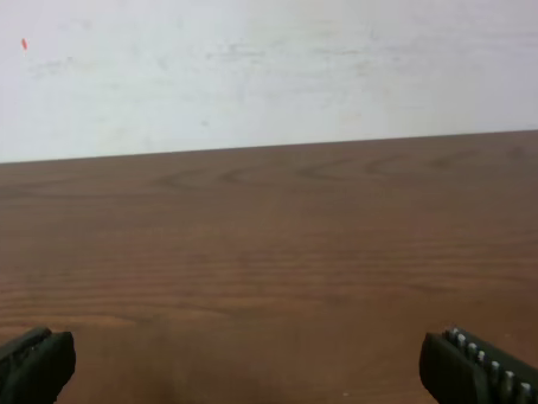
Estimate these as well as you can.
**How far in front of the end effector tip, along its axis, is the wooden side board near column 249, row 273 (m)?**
Moving straight along its axis, the tool tip reaches the level of the wooden side board near column 249, row 273 after 0.233 meters.

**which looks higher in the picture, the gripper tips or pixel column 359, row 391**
The gripper tips are higher in the picture.

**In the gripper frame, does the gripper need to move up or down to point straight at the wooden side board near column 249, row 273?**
In the gripper frame, the vertical direction toward the wooden side board near column 249, row 273 is down.

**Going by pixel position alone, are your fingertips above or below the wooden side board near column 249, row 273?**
In the shot, the fingertips are below the wooden side board near column 249, row 273.

